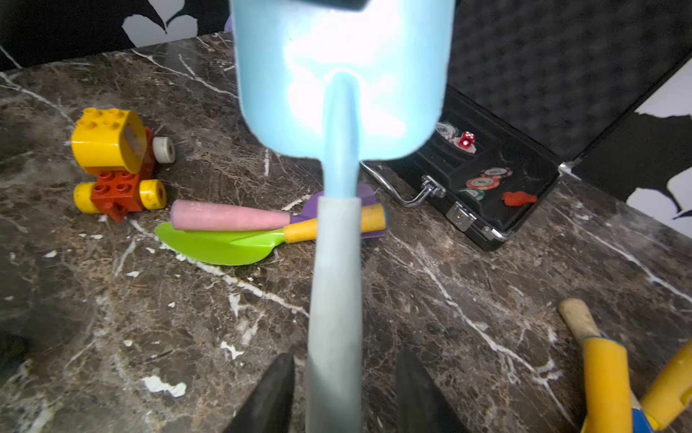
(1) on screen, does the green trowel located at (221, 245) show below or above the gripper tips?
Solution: In the shot, the green trowel located at (221, 245) is above the gripper tips.
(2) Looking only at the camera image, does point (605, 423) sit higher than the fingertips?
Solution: No.
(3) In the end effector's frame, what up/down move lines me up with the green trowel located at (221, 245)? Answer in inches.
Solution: For the arm to point straight at the green trowel located at (221, 245), its up/down shift in gripper coordinates is 1.3 inches down.
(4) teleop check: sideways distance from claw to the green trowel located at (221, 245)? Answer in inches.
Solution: Roughly 4.6 inches to the left for the green trowel located at (221, 245).
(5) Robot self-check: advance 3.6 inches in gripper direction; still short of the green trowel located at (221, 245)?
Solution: Yes
